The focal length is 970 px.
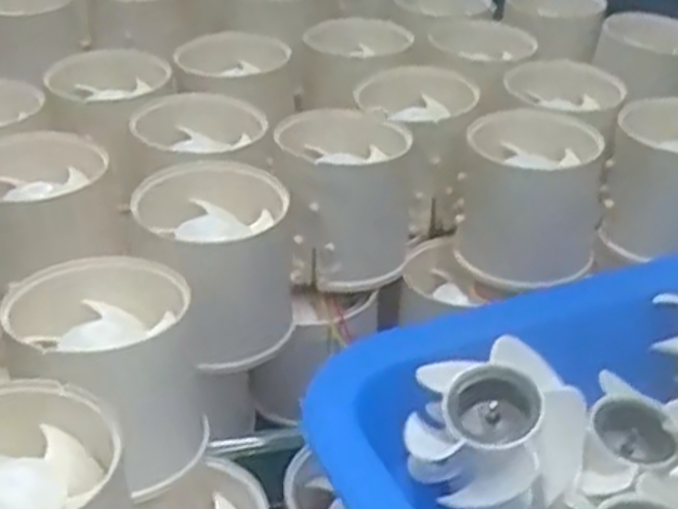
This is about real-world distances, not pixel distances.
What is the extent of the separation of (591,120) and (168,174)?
16.9cm

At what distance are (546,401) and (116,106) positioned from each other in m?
0.221

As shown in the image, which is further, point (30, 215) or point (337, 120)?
point (337, 120)

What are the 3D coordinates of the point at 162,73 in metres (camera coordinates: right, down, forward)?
(-0.072, -0.074, 0.402)

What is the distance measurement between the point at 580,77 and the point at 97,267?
23.7 centimetres

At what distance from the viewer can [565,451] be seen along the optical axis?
0.775ft

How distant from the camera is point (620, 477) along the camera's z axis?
249mm

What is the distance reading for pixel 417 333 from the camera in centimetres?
27.0

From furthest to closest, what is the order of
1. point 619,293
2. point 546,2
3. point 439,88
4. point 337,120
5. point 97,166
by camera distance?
point 546,2 > point 439,88 > point 337,120 > point 97,166 > point 619,293

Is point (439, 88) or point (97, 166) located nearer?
point (97, 166)

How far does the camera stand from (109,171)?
0.333 meters

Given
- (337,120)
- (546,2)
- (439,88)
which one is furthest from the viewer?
(546,2)

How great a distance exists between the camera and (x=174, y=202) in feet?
1.084

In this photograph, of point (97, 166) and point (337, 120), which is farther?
point (337, 120)

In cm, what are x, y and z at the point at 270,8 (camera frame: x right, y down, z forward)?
(-3.3, -12.0, 47.8)

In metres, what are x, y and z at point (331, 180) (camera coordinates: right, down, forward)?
(-0.003, -0.026, 0.340)

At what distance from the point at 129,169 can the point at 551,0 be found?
27.9 centimetres

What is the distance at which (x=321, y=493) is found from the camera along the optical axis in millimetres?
298

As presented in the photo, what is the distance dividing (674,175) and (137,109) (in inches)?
8.15

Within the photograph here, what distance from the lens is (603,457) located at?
0.252 metres

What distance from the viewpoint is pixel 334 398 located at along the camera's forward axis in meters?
0.252

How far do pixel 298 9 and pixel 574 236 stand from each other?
0.191 metres

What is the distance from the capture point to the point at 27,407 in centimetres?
23.9
